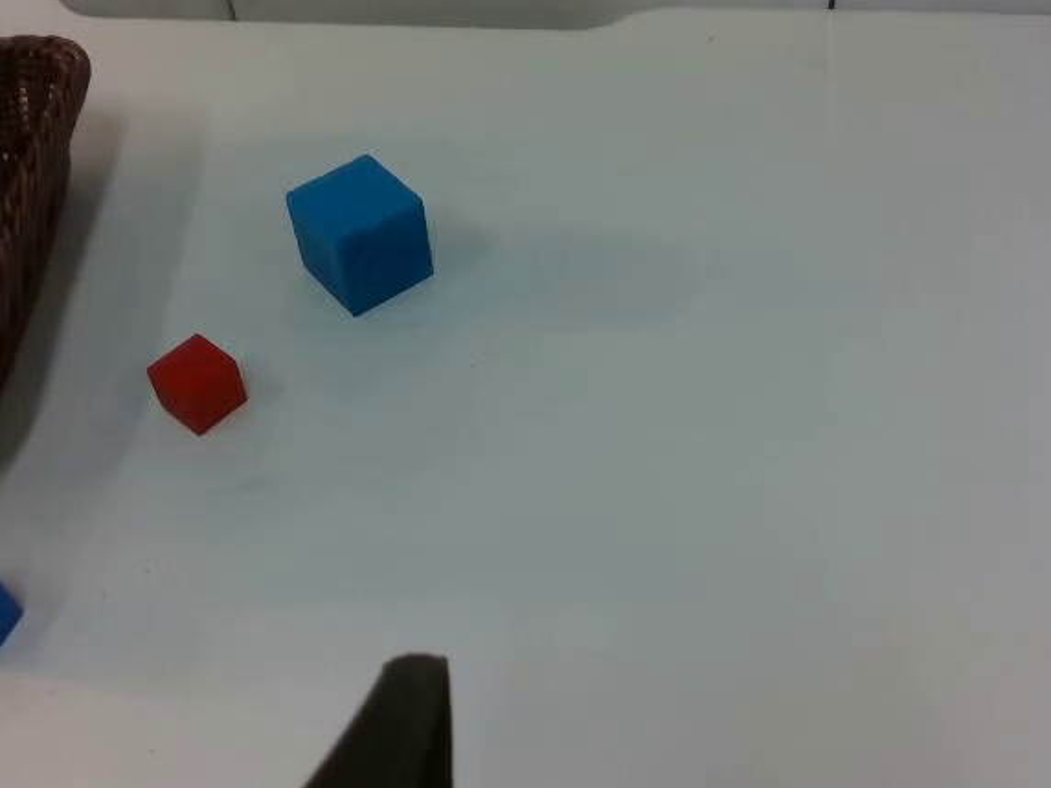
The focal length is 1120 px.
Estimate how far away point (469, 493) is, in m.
0.483
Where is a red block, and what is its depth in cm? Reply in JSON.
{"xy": [195, 379], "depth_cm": 49.9}
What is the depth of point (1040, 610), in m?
0.431
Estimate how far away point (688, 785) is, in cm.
39.5
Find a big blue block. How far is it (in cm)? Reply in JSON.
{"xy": [359, 223], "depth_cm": 52.6}
